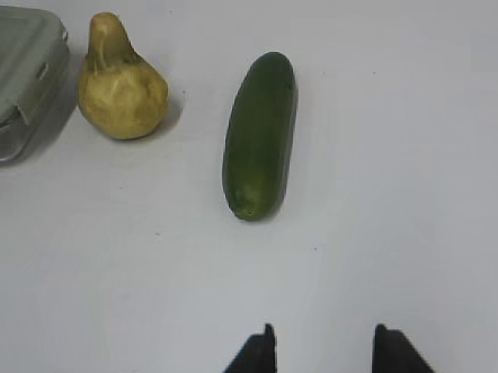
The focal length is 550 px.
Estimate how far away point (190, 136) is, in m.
0.46
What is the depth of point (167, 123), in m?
0.47
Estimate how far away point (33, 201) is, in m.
0.41
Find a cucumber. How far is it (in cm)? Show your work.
Location: (260, 134)
Edges: (226, 131), (292, 141)
Size in the image = √((292 - 226)² + (141 - 131)²) = 67 px
True size ≈ 5.4 cm
Distance from the camera = focal length · true size / size in the image = 550 · 5.4 / 67 = 44.3 cm
